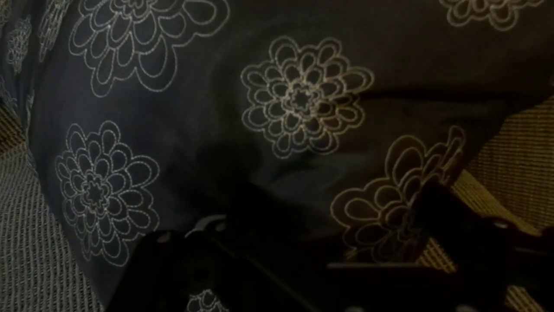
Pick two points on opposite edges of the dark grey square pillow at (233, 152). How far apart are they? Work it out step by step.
Actual size ~ 25.4 cm
Endpoints: (31, 152), (477, 152)
Size in the image = 477 - 31 = 446 px
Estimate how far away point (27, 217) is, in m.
0.299
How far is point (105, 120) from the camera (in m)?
0.158
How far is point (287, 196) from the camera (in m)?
0.129
